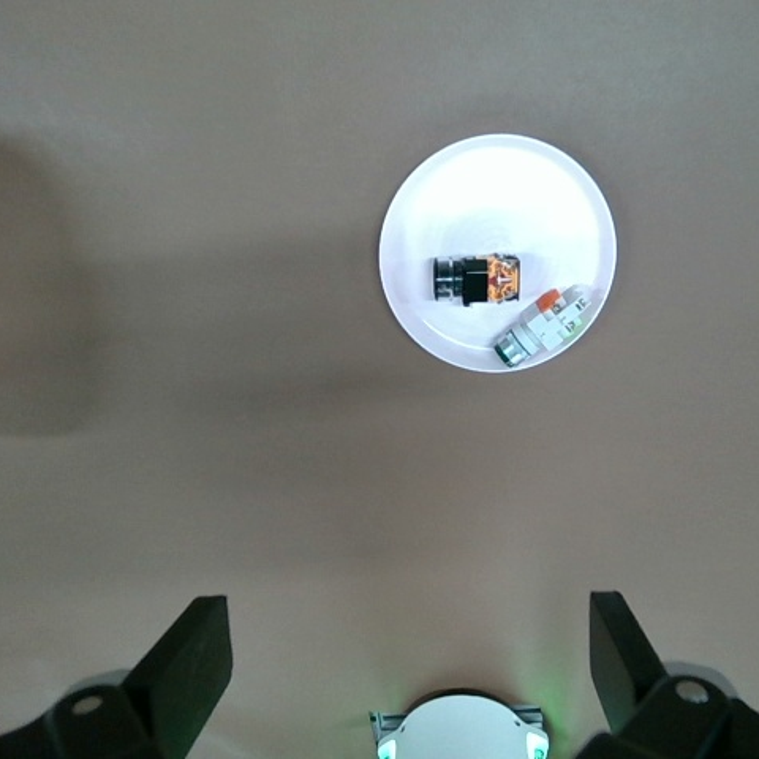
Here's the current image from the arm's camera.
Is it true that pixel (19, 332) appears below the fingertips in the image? no
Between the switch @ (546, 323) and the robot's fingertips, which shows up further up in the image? the switch @ (546, 323)
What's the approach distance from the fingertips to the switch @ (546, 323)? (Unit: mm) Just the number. 320
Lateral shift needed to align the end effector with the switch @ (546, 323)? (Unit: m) right by 0.089
